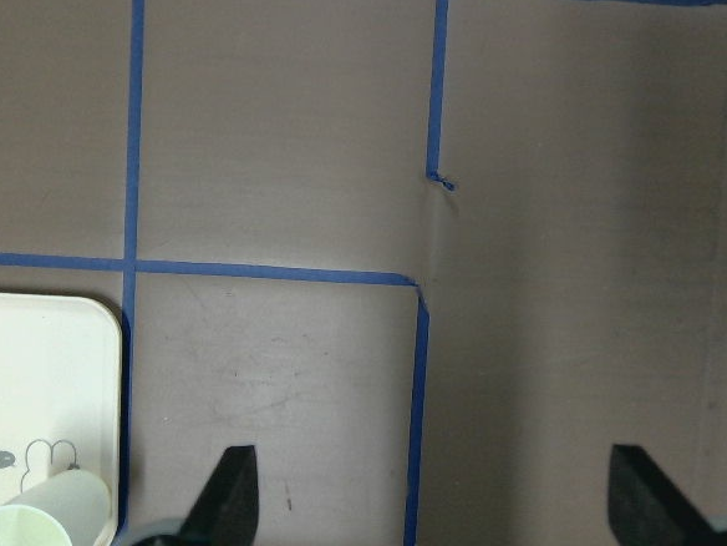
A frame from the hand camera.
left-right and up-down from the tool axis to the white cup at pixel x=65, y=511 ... left by 25 centimetres and down by 16 centimetres
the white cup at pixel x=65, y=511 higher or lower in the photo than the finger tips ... lower
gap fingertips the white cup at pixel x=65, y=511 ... 38 centimetres
